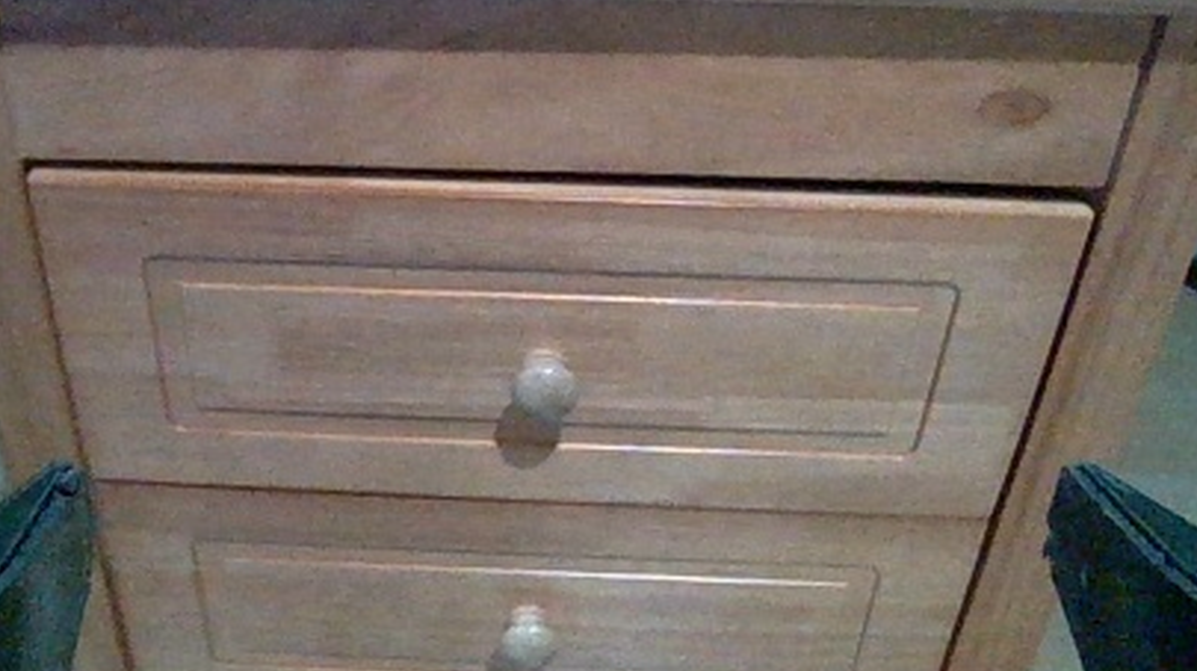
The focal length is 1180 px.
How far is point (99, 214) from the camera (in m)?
0.426
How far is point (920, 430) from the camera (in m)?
0.460
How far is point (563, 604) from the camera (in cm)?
52.1
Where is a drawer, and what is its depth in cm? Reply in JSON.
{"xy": [778, 350], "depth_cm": 44.1}
